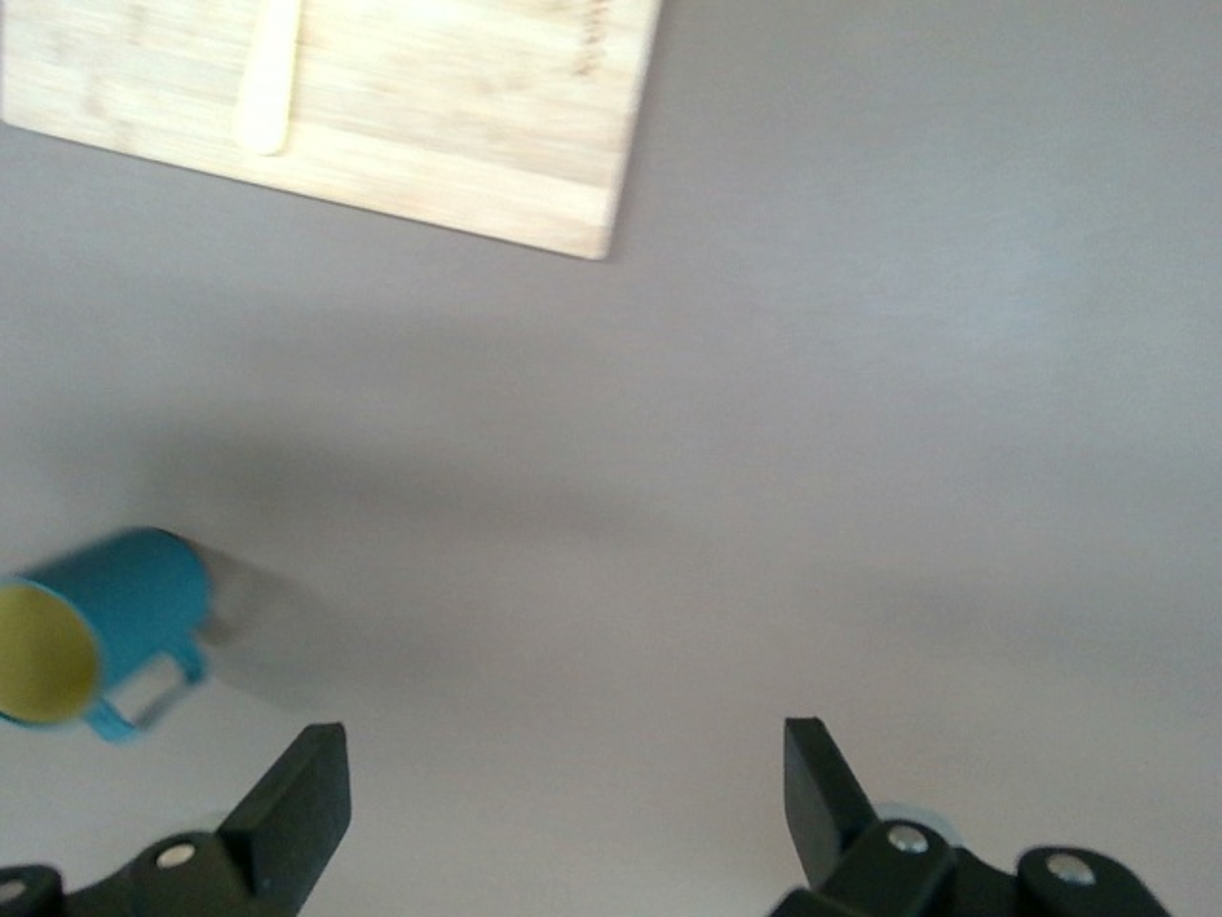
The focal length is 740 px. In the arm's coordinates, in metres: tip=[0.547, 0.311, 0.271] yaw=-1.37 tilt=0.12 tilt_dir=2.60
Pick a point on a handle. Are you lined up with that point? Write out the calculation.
Handle: at (260, 128)
Spot straight below the gripper: (629, 469)
Gap right in the image ≈ -0.194 m
Gap up in the image ≈ 0.190 m
Image right, in the arm's axes = (cos(yaw), sin(yaw)) = (cos(-1.37), sin(-1.37)) = (0.199, -0.980)
Image up, in the arm's axes = (-sin(yaw), cos(yaw)) = (0.980, 0.199)
Move = gap right × image right + gap up × image up = -0.194 × (0.199, -0.980) + 0.190 × (0.980, 0.199) = (0.148, 0.228) m
New position = tip + move = (0.547, 0.311) + (0.148, 0.228) = (0.695, 0.539) m
Length of the move = √(0.148² + 0.228²) = 0.272 m
Lined up (within 0.02 m)? 0.272 ≥ 0.02, so no
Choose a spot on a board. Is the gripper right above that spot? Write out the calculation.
Board: at (478, 115)
Spot straight below the gripper: (629, 469)
Gap right in the image ≈ -0.075 m
Gap up in the image ≈ 0.192 m
Image right, in the arm's axes = (cos(yaw), sin(yaw)) = (cos(-1.37), sin(-1.37)) = (0.199, -0.980)
Image up, in the arm's axes = (-sin(yaw), cos(yaw)) = (0.980, 0.199)
Move = gap right × image right + gap up × image up = -0.075 × (0.199, -0.980) + 0.192 × (0.980, 0.199) = (0.173, 0.112) m
New position = tip + move = (0.547, 0.311) + (0.173, 0.112) = (0.720, 0.423) m
Length of the move = √(0.173² + 0.112²) = 0.206 m
Lined up (within 0.02 m)? 0.206 ≥ 0.02, so no
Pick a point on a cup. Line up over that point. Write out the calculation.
Cup: at (96, 612)
Spot straight below the gripper: (629, 469)
Gap right in the image ≈ -0.268 m
Gap up in the image ≈ -0.056 m
Image right, in the arm's axes = (cos(yaw), sin(yaw)) = (cos(-1.37), sin(-1.37)) = (0.199, -0.980)
Image up, in the arm's axes = (-sin(yaw), cos(yaw)) = (0.980, 0.199)
Move = gap right × image right + gap up × image up = -0.268 × (0.199, -0.980) + (-0.056) × (0.980, 0.199) = (-0.108, 0.251) m
New position = tip + move = (0.547, 0.311) + (-0.108, 0.251) = (0.439, 0.562) m
Length of the move = √((-0.108)² + 0.251²) = 0.273 m
Lined up to begin with (within 0.02 m)? 0.273 ≥ 0.02, so no
